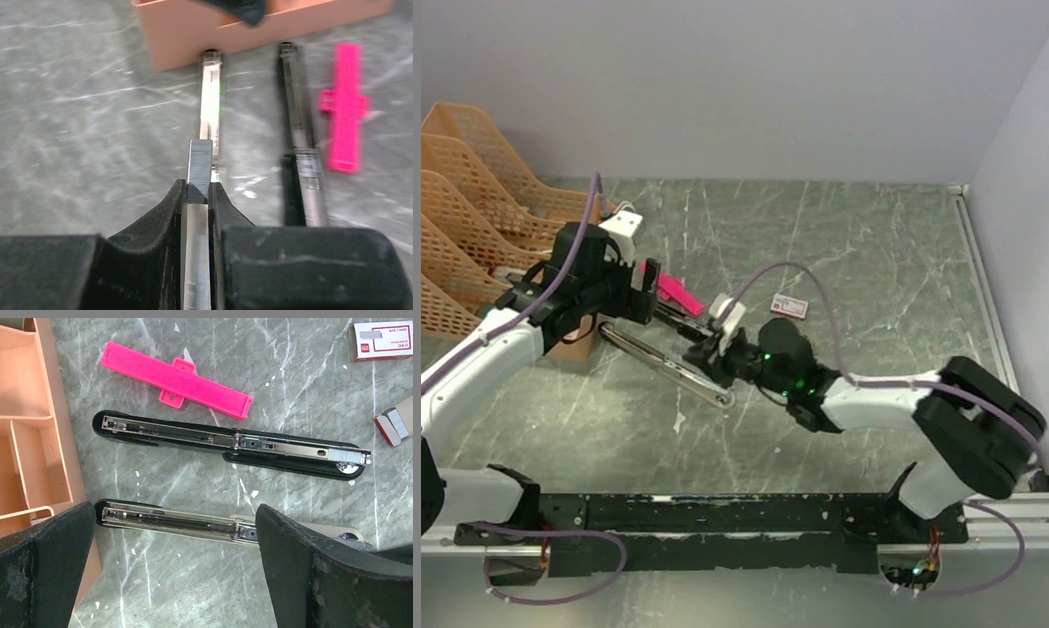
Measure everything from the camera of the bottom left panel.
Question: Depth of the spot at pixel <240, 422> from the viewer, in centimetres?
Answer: 31.0 centimetres.

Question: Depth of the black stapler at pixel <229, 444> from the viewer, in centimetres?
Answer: 28.1 centimetres.

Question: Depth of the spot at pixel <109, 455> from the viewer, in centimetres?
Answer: 29.1 centimetres.

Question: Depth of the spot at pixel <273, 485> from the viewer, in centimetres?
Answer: 31.3 centimetres.

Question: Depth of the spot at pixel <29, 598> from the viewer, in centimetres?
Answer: 8.2 centimetres.

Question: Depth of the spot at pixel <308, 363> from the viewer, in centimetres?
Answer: 32.2 centimetres.

